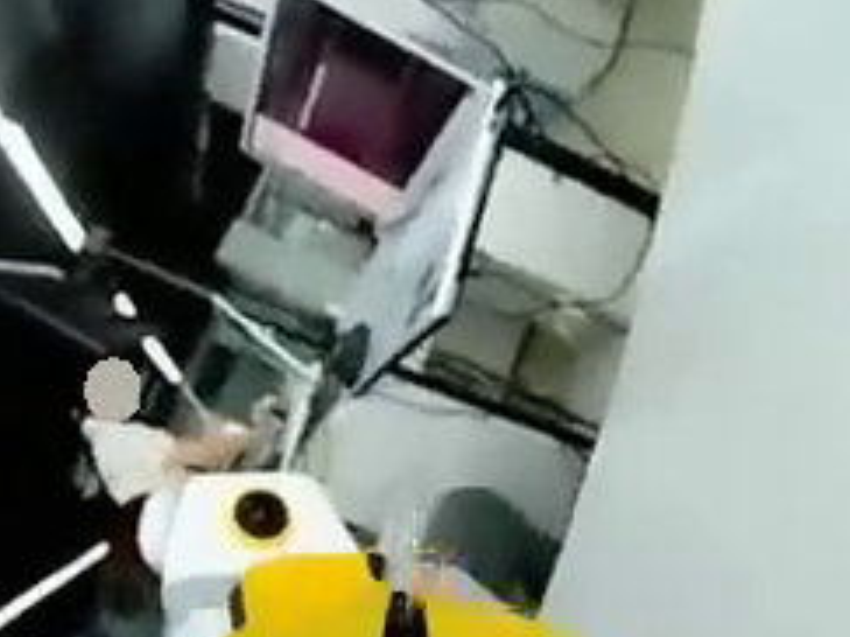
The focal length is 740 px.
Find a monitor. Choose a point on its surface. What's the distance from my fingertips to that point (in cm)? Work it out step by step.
Where the fingertips would meet: at (462, 554), depth ≈ 12.8 cm
Monitor: at (351, 103), depth ≈ 79.1 cm
Forward = object depth - fingertip depth = 79.1 - 12.8 = 66.3 cm
Right of the fingertips ≈ -6.5 cm
Down from the fingertips ≈ -21.7 cm
Straight-line distance = sqrt(forward^2 + right^2 + down^2) = sqrt(66.3^2 + (-6.5)^2 + (-21.7)^2) = 70.1 cm
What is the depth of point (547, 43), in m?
3.580
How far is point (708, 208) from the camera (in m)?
0.465
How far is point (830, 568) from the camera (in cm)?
22.8
